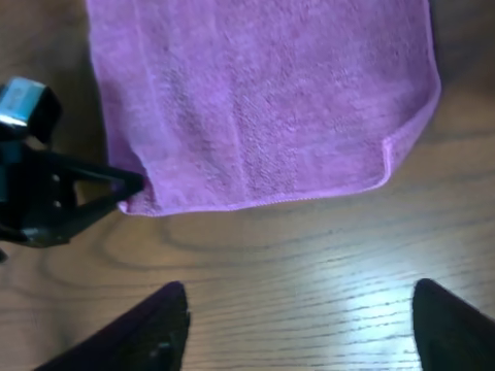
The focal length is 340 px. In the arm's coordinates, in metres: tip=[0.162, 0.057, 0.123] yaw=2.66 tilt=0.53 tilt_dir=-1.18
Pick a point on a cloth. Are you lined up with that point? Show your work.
Cloth: pixel (269, 94)
Where the gripper would land: (382, 219)
Gap right in the picture ≈ -0.083 m
Gap up in the picture ≈ 0.086 m
Picture right, in the arm's axes = (cos(yaw), sin(yaw)) = (cos(2.66), sin(2.66)) = (-0.886, 0.463)
Picture up, in the arm's axes = (-sin(yaw), cos(yaw)) = (-0.463, -0.886)
Move = gap right * picture right + gap up * picture up = -0.083 * (-0.886, 0.463) + 0.086 * (-0.463, -0.886) = (0.034, -0.115) m
Target = tip + move = (0.162, 0.057) + (0.034, -0.115) = (0.196, -0.058) m
Distance to move = sqrt(0.034^2 + (-0.115)^2) = 0.120 m
Lined up (within 0.02 m)? 0.120 >= 0.02, so no
